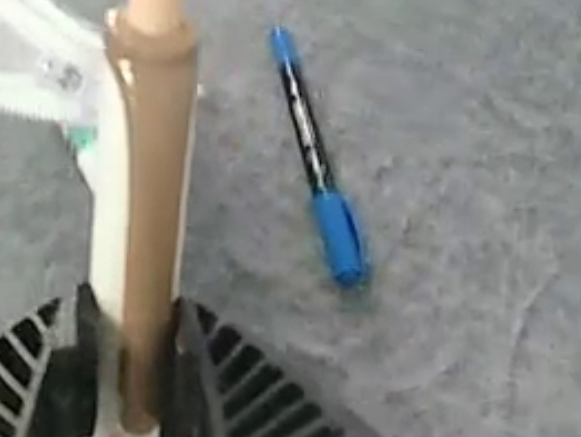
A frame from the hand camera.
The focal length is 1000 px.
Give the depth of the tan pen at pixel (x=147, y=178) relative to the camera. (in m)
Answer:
0.121
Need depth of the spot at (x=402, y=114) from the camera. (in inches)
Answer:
20.4
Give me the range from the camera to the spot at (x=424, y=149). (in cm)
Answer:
50.6
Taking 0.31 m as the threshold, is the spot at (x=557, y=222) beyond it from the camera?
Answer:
yes
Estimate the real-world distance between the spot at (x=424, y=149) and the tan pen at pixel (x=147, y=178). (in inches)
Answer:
15.5
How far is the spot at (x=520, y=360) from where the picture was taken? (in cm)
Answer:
44.2
